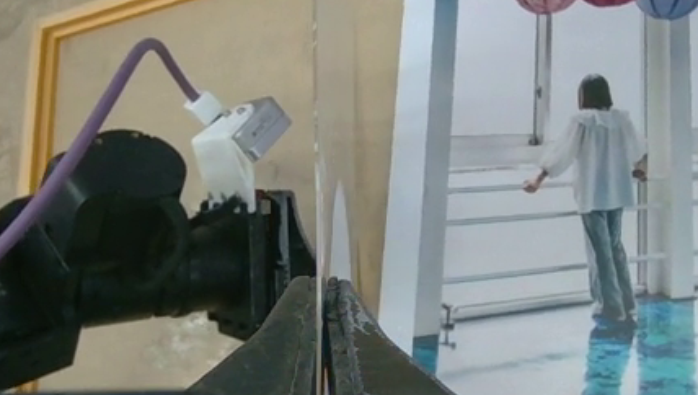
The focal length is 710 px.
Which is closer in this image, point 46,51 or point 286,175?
point 286,175

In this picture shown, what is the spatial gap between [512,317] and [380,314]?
98mm

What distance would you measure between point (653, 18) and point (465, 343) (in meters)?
0.277

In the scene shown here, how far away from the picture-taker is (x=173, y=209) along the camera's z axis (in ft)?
1.242

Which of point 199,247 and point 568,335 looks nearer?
point 199,247

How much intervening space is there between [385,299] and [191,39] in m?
0.318

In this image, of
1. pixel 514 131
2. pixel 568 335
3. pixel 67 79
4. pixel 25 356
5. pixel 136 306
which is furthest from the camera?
pixel 67 79

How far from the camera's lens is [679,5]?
52.0 cm

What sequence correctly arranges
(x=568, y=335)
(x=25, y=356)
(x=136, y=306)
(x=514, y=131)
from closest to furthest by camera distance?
(x=25, y=356) < (x=136, y=306) < (x=568, y=335) < (x=514, y=131)

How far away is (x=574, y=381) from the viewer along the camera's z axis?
482 mm

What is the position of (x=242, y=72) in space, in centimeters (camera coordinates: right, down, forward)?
(-9.8, -11.4, 64.2)

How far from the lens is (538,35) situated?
551 mm

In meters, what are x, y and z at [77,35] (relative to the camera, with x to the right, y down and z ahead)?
(-0.284, -0.170, 0.728)

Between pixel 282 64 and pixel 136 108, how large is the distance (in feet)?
0.509

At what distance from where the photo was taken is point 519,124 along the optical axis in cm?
53.9

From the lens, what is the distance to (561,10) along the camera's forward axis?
55.0 cm

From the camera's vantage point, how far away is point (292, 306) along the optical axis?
12.3 cm

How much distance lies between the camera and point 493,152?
540 mm

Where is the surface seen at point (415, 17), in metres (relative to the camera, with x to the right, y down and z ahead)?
(0.055, -0.152, 0.592)

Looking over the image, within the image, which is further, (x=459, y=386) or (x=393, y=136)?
(x=393, y=136)

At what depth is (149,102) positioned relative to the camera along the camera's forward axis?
0.669m

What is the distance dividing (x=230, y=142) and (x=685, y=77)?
325mm

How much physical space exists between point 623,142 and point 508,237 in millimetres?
107
